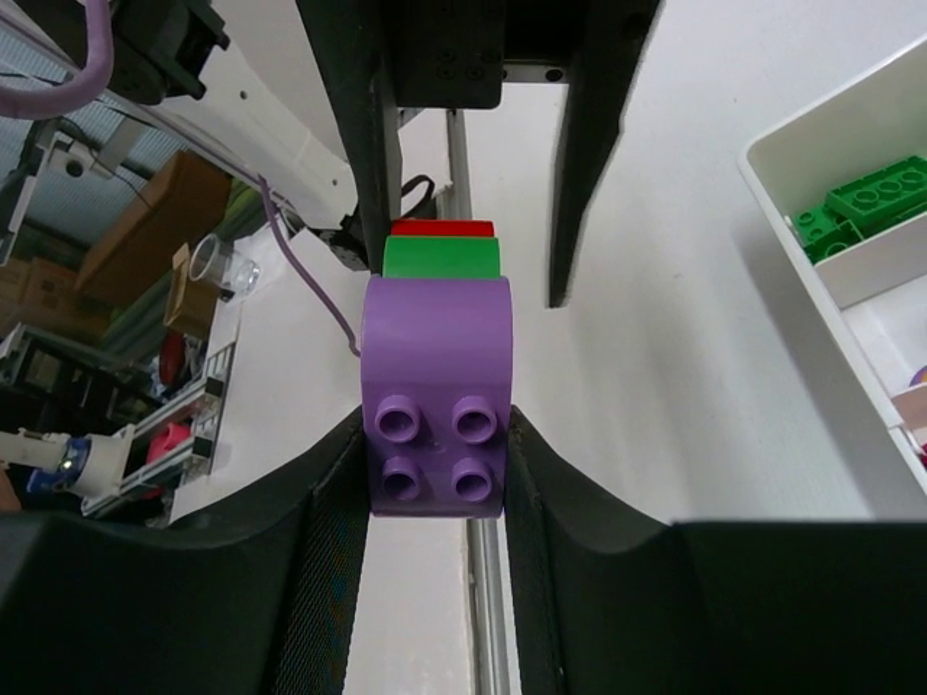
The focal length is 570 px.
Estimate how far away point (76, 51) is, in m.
0.370
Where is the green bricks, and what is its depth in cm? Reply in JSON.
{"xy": [862, 203], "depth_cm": 35.5}
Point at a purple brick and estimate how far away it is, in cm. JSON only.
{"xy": [435, 413], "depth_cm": 12.1}
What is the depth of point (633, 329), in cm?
47.3
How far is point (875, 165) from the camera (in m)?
0.365
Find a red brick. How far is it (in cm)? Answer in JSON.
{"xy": [442, 228], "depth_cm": 16.9}
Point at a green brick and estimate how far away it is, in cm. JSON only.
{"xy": [442, 258], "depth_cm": 15.2}
